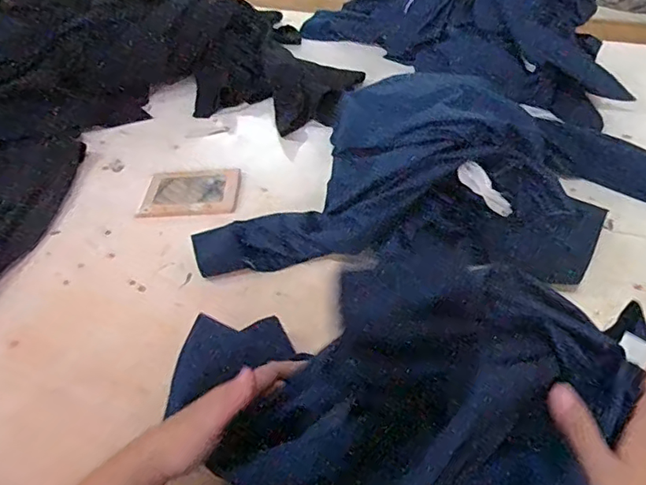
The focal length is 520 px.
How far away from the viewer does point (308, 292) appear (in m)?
0.59

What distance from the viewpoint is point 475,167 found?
58.7cm

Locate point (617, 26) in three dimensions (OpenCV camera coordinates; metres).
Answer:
(0.725, -0.533, 1.240)

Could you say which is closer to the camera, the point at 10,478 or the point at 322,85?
the point at 10,478

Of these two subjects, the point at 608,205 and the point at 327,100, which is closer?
the point at 608,205

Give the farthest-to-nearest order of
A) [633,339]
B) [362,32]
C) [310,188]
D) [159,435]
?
1. [362,32]
2. [310,188]
3. [633,339]
4. [159,435]

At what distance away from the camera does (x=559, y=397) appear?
0.32 meters

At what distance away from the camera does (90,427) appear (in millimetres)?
501

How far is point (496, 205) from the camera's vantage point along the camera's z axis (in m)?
0.56

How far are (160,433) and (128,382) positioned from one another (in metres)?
0.16

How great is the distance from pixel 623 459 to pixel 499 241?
0.886ft

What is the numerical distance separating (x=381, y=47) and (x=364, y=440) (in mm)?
872

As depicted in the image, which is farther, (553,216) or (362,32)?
(362,32)

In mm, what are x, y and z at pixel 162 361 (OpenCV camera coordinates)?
(-164, 121, 544)

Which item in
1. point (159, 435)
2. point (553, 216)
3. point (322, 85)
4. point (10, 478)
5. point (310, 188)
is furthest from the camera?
point (322, 85)

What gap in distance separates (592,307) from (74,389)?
53.9 cm

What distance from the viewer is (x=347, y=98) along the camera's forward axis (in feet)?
2.41

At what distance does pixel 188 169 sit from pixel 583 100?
65.9 centimetres

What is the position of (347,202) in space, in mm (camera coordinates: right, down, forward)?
(29, -50, 632)

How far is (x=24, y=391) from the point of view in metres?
0.52

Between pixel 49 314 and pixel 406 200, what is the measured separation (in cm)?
42.4

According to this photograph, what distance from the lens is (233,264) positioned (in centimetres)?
62.4

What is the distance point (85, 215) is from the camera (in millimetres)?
719
